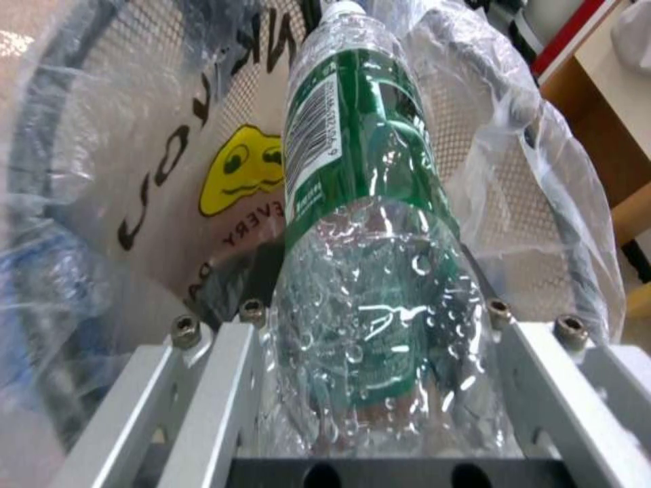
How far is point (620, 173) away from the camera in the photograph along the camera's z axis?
3.550ft

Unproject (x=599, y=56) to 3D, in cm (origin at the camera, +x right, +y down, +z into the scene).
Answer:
(78.6, -40.6, 94.7)

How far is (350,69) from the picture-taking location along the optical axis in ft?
0.371

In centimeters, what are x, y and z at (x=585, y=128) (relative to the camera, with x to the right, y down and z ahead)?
(92.2, -31.0, 116.9)

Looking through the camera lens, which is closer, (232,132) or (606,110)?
(232,132)

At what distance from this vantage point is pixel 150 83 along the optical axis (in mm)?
169

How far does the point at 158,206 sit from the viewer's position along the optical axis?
20.5cm

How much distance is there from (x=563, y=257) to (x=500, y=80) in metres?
0.078

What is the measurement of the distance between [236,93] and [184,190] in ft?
0.197

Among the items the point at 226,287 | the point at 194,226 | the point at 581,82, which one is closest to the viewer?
the point at 194,226

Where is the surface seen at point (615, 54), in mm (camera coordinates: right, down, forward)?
(798, -394, 911)

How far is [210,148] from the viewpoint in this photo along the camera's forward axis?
225mm

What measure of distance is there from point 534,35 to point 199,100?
214.4 centimetres

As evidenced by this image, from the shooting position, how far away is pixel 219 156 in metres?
0.234

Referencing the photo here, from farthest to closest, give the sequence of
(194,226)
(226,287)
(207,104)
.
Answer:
(226,287) > (194,226) > (207,104)

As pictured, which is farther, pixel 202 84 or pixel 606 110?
pixel 606 110

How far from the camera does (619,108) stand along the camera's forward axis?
2.995ft

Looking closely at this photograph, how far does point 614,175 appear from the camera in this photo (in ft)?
3.598

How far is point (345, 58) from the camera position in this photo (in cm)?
11.7

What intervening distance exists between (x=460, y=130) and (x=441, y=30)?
0.045 metres

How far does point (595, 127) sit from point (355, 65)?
1.409 m

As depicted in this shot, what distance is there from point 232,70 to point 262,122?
1.54 inches
